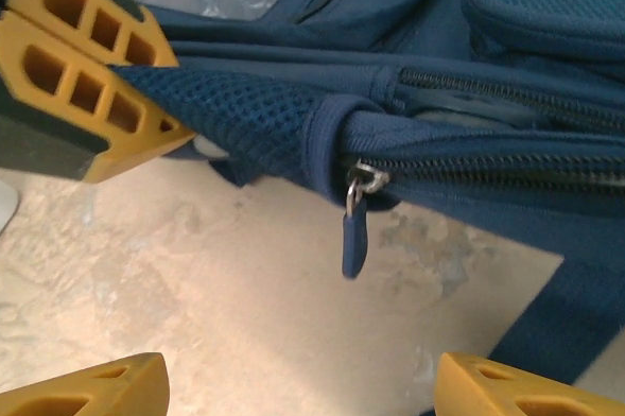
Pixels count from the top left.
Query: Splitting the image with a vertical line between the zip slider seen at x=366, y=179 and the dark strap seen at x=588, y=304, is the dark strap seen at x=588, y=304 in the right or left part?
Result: Right
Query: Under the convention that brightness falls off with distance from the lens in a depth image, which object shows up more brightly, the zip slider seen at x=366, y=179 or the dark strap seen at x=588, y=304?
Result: The zip slider
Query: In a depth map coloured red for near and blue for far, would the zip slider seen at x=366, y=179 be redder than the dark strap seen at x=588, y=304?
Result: Yes
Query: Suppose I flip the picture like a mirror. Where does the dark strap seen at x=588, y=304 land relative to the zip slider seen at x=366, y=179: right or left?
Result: Left
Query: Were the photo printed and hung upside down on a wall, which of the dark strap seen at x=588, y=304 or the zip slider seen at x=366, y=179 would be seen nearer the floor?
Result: The zip slider
